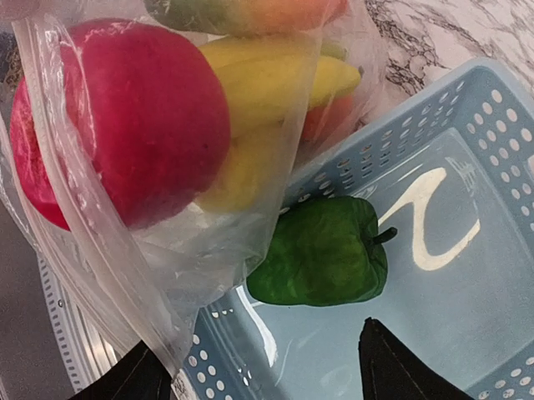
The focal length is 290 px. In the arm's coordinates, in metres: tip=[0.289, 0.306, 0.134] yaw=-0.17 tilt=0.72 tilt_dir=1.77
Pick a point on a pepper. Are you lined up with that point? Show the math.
Pepper: pixel (325, 260)
Where the gripper would land if it went straight down: (310, 297)
Error right in the image ≈ 0.018 m
Error up in the image ≈ 0.030 m
Image right, in the arm's axes = (cos(yaw), sin(yaw)) = (cos(-0.17), sin(-0.17)) = (0.986, -0.169)
Image up, in the arm's axes = (-sin(yaw), cos(yaw)) = (0.169, 0.986)
Move = error right × image right + error up × image up = 0.018 × (0.986, -0.169) + 0.030 × (0.169, 0.986) = (0.023, 0.027) m
Target = tip + move = (0.289, 0.306) + (0.023, 0.027) = (0.312, 0.333) m
Length of the move = √(0.023² + 0.027²) = 0.035 m
Lined up (within 0.02 m)? 0.035 ≥ 0.02, so no
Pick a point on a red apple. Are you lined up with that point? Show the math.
Red apple: pixel (147, 107)
Where the gripper would land if it went straight down: (310, 297)
Error right in the image ≈ -0.016 m
Error up in the image ≈ 0.068 m
Image right, in the arm's axes = (cos(yaw), sin(yaw)) = (cos(-0.17), sin(-0.17)) = (0.986, -0.169)
Image up, in the arm's axes = (-sin(yaw), cos(yaw)) = (0.169, 0.986)
Move = error right × image right + error up × image up = -0.016 × (0.986, -0.169) + 0.068 × (0.169, 0.986) = (-0.004, 0.070) m
Target = tip + move = (0.289, 0.306) + (-0.004, 0.070) = (0.285, 0.376) m
Length of the move = √((-0.004)² + 0.070²) = 0.070 m
Lined up (within 0.02 m)? 0.070 ≥ 0.02, so no
